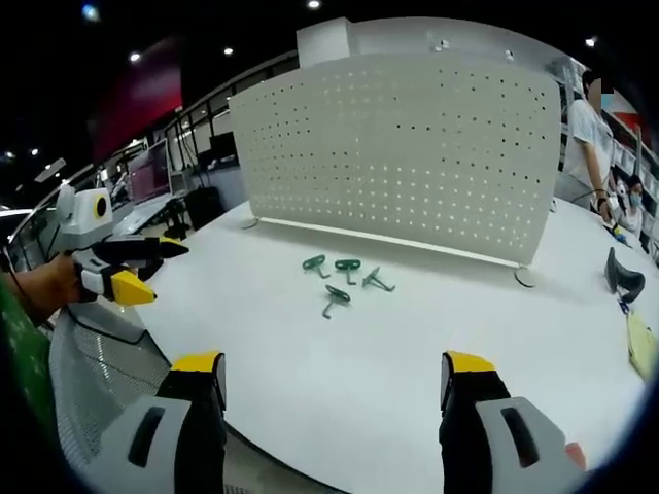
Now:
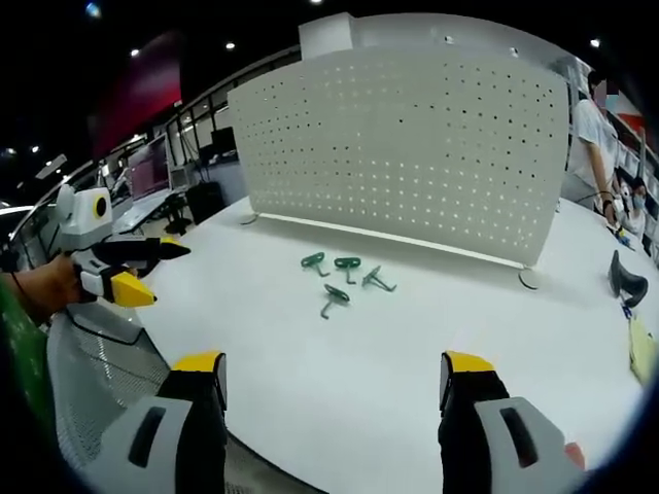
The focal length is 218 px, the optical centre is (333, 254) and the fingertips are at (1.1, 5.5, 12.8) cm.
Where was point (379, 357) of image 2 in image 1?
[380, 355]
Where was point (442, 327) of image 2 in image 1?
[439, 328]
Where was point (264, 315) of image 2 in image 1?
[266, 316]
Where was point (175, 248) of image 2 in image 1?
[174, 247]
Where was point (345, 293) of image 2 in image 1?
[346, 294]
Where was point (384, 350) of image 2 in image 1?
[385, 348]
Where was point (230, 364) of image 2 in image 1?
[229, 365]
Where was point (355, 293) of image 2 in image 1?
[356, 293]
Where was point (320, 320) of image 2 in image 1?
[322, 320]
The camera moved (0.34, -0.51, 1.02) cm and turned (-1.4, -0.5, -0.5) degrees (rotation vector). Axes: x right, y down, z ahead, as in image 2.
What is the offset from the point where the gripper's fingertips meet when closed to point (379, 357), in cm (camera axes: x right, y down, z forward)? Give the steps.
Match in image 1: (380, 355)
Lens distortion: small
With the camera's turn undone = (380, 355) rotated by (1.4, 0.5, 0.5) degrees = (381, 349)
Disparity in y = 349 - 357 = -8 px, too small to triangulate
Depth by eye ~ 22.7 cm
Right of the camera ~ 5.3 cm
Down from the camera ~ 12.0 cm
From the fingertips = (right, down, depth) - fingertips = (5.3, 12.0, 22.7) - (1.1, 5.5, 12.8) = (4.2, 6.5, 9.9) cm
Would closing now pinch that exact spot? no
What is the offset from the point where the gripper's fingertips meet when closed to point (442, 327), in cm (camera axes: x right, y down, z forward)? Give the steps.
Match in image 1: (439, 328)
Lens distortion: too large to triangulate
Depth by eye ~ 24.5 cm
Right of the camera ~ 14.1 cm
Down from the camera ~ 9.5 cm
From the fingertips = (right, down, depth) - fingertips = (14.1, 9.5, 24.5) - (1.1, 5.5, 12.8) = (13.0, 4.0, 11.7) cm
Would closing now pinch that exact spot? no
